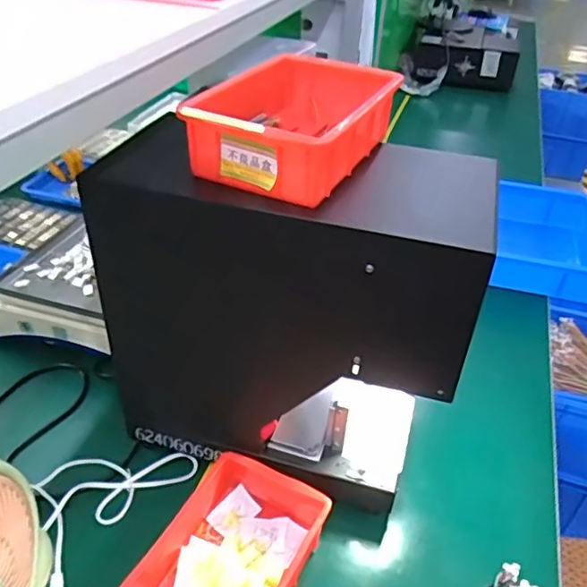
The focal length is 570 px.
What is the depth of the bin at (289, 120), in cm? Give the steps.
Edges: (177, 116), (390, 116)
Real size ≈ 19.3 cm
Size in the image = 390 − 177 = 213 px
Depth = focal length × real size ÷ size in the image = 570 × 19.3 ÷ 213 = 51.6 cm
